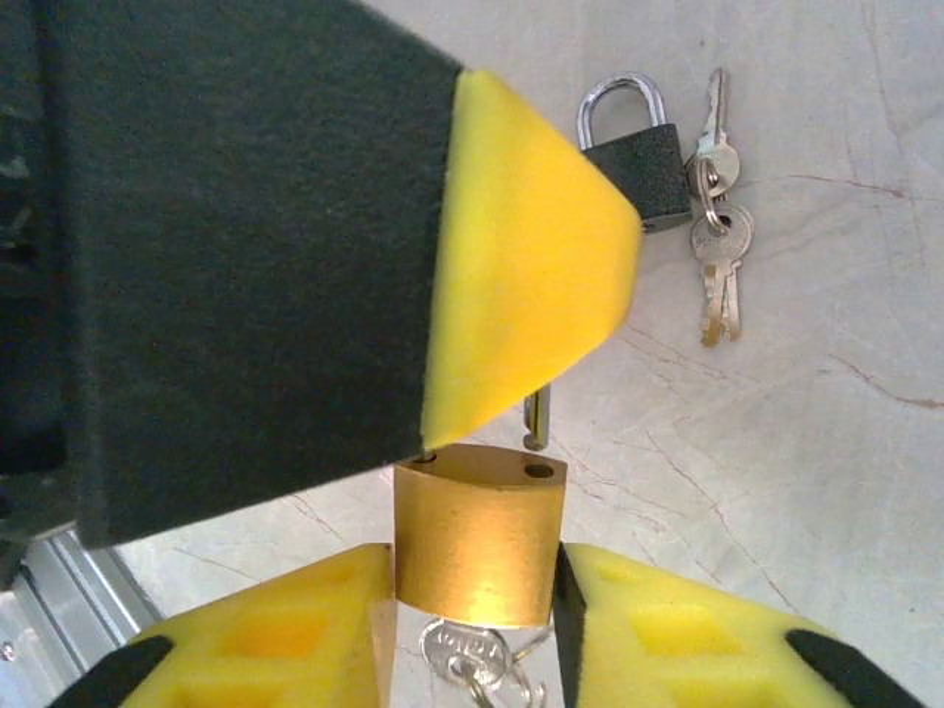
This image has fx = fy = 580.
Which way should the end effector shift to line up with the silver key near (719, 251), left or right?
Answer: right
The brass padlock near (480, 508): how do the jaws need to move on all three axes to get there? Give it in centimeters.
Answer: right 0.1 cm, up 1.9 cm, back 0.6 cm
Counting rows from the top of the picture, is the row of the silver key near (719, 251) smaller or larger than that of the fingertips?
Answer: smaller
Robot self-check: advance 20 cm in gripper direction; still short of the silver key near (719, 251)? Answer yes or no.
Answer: no
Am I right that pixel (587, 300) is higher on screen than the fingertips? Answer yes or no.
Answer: yes
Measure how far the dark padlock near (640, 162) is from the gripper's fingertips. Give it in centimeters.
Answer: about 12.7 cm
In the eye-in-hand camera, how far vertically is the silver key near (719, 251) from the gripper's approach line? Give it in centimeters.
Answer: up 2.7 cm
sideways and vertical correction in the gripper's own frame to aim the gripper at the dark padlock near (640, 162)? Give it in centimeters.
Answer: right 4.9 cm, up 4.9 cm
